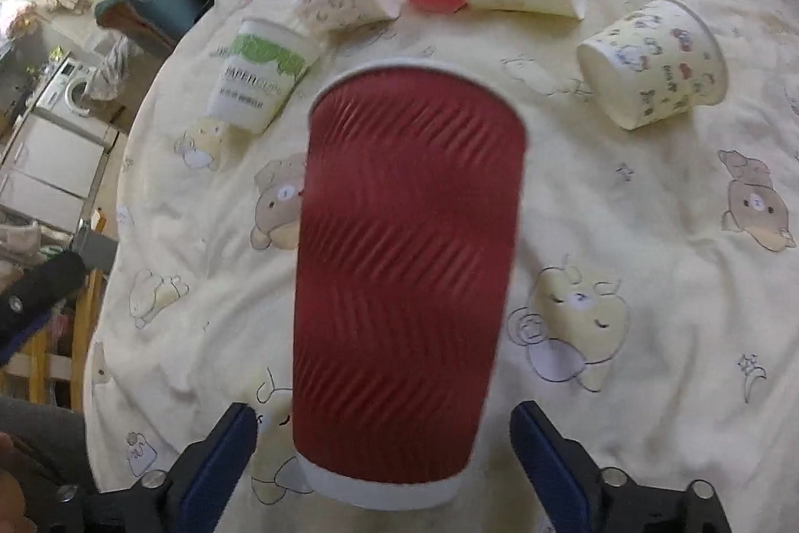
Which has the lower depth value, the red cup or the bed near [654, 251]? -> Pretty sure it's the red cup.
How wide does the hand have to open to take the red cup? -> 63 mm
